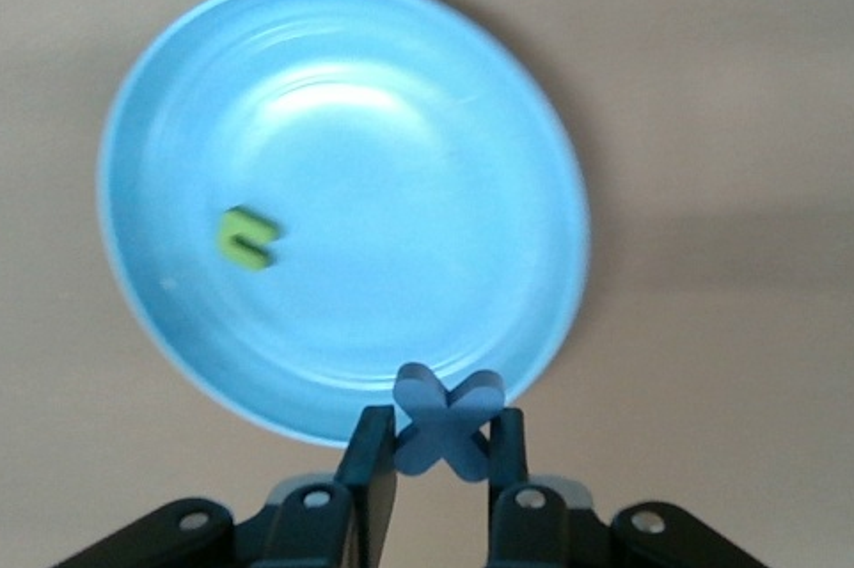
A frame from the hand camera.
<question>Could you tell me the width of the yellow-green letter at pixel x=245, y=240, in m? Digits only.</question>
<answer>0.02</answer>
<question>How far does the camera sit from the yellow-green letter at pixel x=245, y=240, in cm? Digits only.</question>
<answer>30</answer>
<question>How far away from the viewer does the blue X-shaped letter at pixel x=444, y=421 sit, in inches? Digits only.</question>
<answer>6</answer>
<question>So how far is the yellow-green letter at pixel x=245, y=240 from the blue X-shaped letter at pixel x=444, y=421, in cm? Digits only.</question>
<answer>18</answer>
